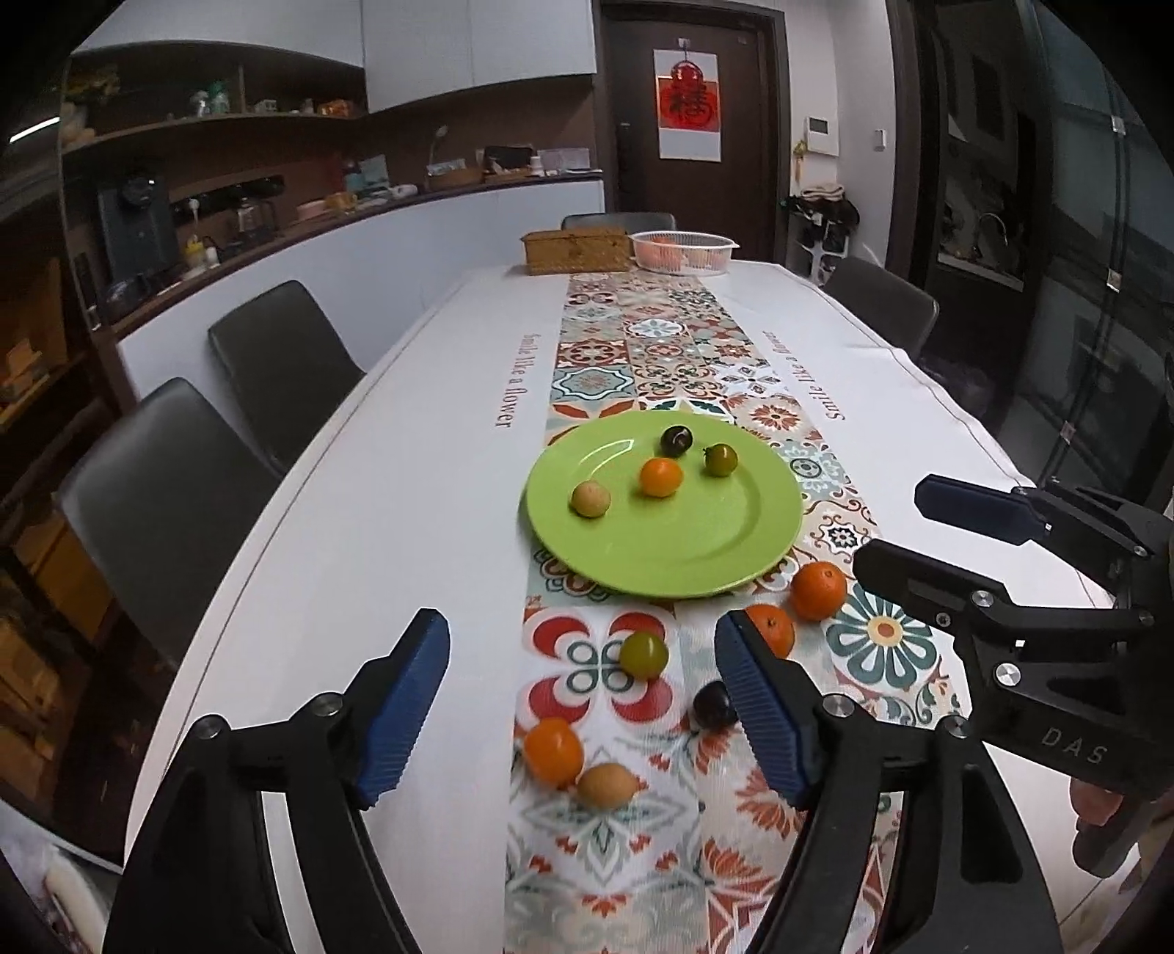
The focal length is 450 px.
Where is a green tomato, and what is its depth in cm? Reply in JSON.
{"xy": [644, 654], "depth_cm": 24.5}
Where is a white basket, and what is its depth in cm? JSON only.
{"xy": [682, 251], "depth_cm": 94.0}
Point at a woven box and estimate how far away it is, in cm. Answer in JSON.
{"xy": [577, 251], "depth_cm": 97.6}
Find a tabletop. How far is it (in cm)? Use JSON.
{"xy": [412, 470], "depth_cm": 43.1}
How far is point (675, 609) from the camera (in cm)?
29.2
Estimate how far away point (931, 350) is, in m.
1.646
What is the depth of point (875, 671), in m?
0.234
